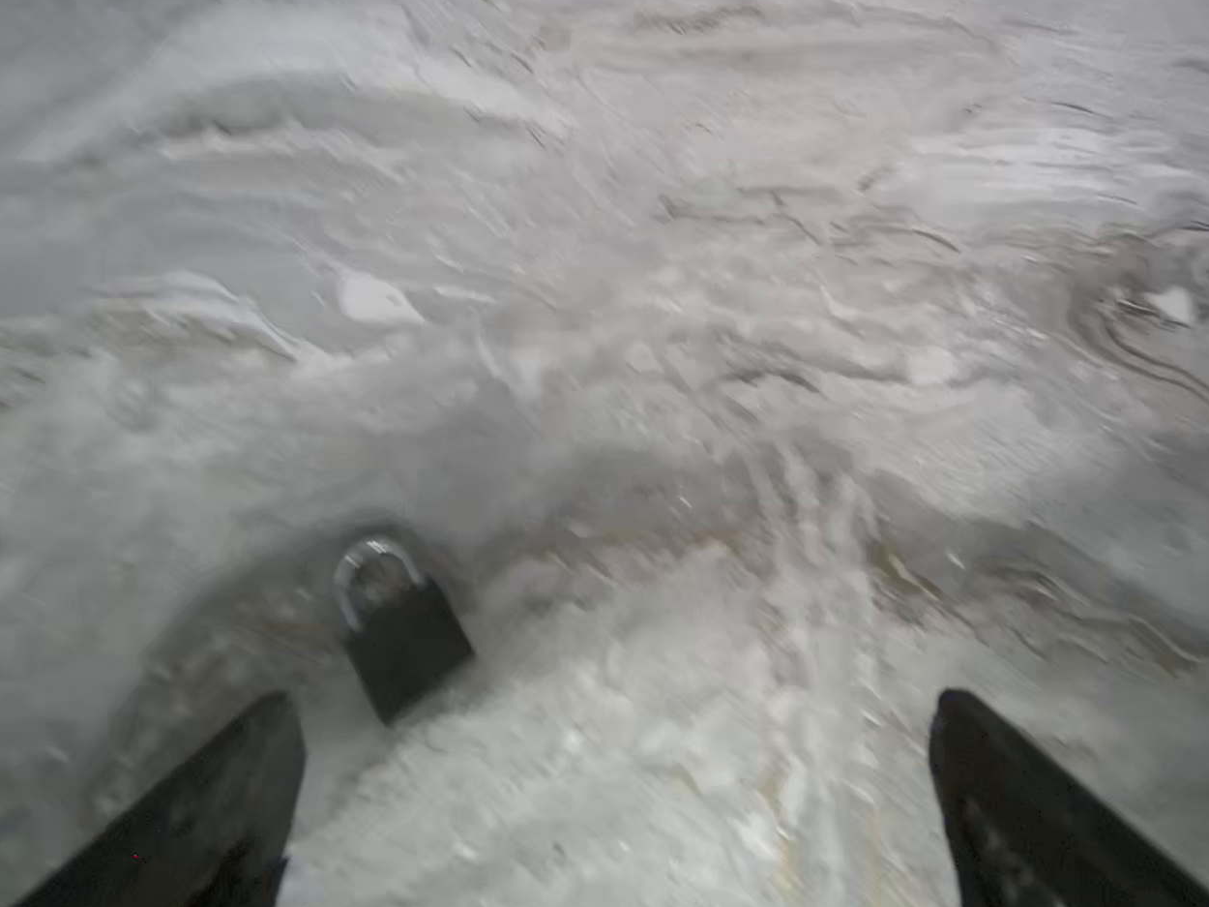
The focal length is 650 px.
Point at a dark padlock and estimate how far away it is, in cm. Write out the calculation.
Pixel: (411, 647)
Endpoints: (355, 542), (429, 691)
Size in the image = sqrt((429 - 355)^2 + (691 - 542)^2) = 166 px
Actual size: about 5.4 cm
Distance = focal length * actual size / size in the image = 650 * 5.4 / 166 = 21.1 cm
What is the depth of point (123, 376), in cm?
23.8
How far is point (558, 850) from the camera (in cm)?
19.2
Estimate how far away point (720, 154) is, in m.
0.311
